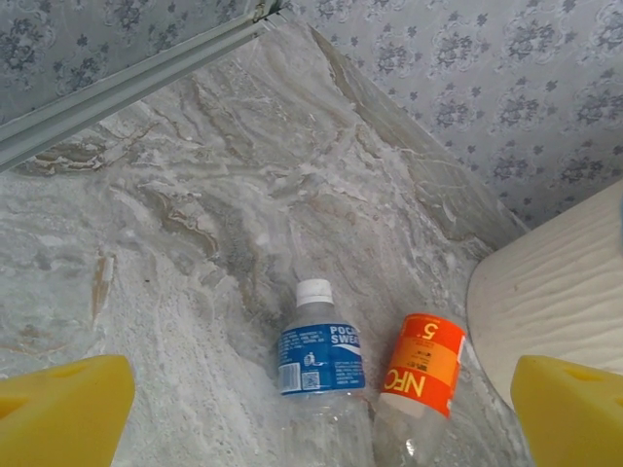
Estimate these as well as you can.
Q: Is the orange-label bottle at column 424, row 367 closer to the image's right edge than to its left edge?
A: yes
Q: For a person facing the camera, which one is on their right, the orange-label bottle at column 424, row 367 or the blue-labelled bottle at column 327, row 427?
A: the blue-labelled bottle
